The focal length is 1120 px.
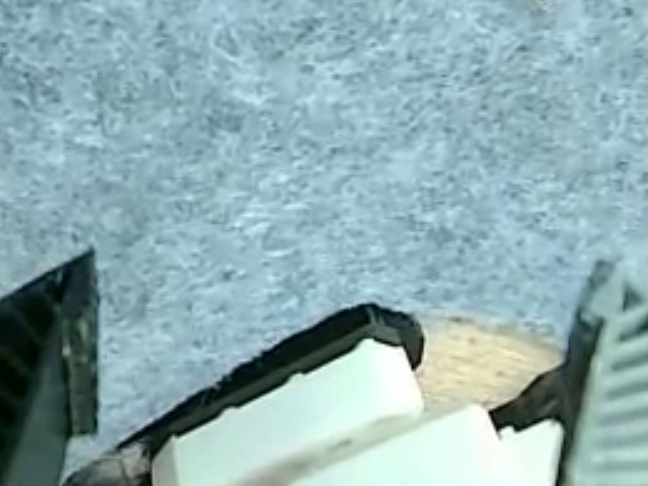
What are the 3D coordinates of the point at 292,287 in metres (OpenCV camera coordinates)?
(-0.006, 0.008, 0.212)

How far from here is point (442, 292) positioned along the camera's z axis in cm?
22.4

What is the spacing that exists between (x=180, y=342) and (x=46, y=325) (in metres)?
0.099

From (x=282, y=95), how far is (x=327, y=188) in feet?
0.075

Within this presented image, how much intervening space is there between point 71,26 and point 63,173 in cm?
2.8

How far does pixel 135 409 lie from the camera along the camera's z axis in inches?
8.73

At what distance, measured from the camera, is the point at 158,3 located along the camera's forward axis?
0.165 m

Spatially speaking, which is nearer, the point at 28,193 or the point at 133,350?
the point at 28,193

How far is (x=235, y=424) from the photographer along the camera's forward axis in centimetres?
22.6

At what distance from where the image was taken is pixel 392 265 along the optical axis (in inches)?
8.49

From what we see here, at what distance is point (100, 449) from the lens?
0.227m

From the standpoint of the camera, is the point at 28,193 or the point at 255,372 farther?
the point at 255,372

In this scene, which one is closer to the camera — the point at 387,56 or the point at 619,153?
the point at 387,56

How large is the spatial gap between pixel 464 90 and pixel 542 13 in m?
0.017

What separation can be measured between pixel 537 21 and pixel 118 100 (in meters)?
0.068

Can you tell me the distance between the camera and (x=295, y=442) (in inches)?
8.63

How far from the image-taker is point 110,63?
0.559ft

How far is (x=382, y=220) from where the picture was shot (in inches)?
8.14

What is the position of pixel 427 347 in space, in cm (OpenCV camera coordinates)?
(2.0, 2.1, 23.6)

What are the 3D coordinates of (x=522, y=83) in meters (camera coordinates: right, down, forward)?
(0.033, -0.027, 0.192)
